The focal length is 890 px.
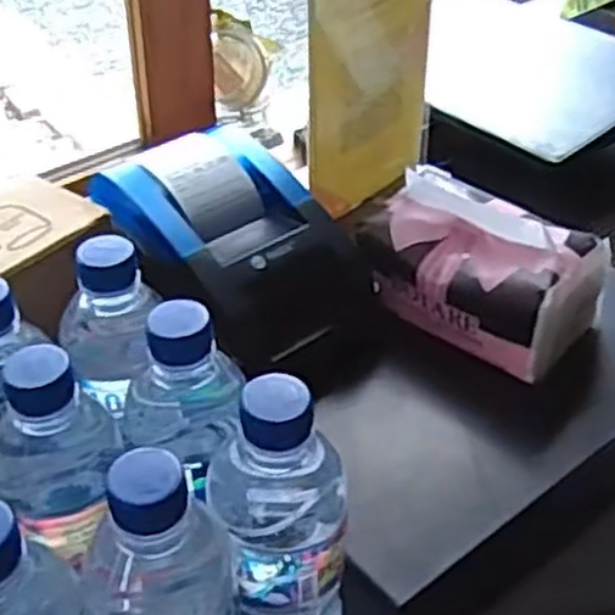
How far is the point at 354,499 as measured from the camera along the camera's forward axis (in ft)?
1.64

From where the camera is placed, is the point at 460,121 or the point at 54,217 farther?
the point at 460,121

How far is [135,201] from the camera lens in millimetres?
563

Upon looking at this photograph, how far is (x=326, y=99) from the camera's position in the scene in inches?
25.54

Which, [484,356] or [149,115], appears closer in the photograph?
[484,356]

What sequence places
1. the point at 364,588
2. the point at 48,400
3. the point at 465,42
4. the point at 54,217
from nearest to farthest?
the point at 48,400
the point at 364,588
the point at 54,217
the point at 465,42

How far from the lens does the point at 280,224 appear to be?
0.60 meters

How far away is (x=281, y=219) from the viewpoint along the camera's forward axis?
1.964 ft

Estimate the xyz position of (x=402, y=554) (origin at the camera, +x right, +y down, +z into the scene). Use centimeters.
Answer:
(4.9, 12.7, 47.4)

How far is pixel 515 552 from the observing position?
559mm

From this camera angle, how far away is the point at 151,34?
2.479 feet

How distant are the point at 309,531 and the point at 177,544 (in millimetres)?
62

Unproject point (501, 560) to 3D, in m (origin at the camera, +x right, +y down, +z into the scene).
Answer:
(0.115, 0.151, 0.554)

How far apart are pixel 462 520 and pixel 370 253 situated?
0.635 ft

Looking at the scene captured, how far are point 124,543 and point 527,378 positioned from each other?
30.0 centimetres

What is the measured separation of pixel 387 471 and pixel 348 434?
3.8 cm

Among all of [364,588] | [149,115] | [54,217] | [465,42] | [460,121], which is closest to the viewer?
[364,588]

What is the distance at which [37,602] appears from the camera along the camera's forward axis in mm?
359

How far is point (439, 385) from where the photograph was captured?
0.60 m

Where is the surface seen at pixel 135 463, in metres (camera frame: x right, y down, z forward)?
(-0.068, 0.061, 0.352)

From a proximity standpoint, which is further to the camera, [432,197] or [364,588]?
[432,197]

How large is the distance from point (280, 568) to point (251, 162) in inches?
11.46

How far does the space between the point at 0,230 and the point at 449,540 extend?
0.32 m
